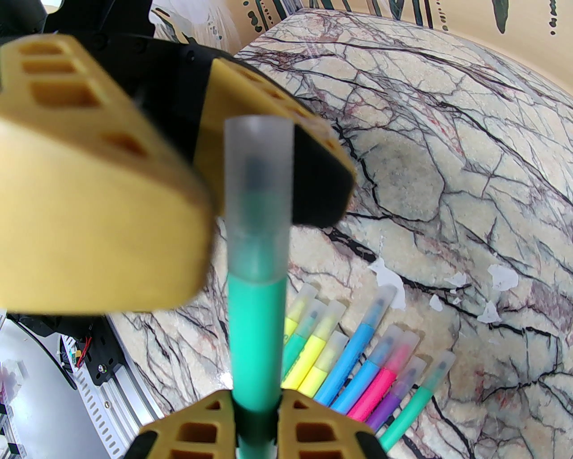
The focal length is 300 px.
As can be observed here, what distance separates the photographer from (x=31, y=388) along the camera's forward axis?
1.254 ft

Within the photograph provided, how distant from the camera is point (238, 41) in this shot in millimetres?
606

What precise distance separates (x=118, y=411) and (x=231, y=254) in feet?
1.18

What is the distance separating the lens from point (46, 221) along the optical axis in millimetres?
27

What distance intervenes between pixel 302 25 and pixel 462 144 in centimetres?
43.7

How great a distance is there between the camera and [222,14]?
538 mm

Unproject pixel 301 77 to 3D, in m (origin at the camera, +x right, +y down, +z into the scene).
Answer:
(0.067, -0.241, 0.421)

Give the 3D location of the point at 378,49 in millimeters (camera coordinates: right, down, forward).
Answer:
(196, -295, 386)

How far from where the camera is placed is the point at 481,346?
0.595 ft

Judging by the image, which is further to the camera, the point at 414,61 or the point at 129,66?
the point at 414,61

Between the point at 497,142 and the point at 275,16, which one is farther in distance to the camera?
the point at 275,16

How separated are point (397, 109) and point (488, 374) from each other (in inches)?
12.29

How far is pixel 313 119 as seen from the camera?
0.09 metres

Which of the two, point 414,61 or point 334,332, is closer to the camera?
point 334,332

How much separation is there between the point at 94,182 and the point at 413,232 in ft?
0.91

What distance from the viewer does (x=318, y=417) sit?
67 millimetres

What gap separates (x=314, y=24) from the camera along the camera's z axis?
19.47 inches

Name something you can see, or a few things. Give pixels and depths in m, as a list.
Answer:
- teal-green pen (256,341): 0.068 m
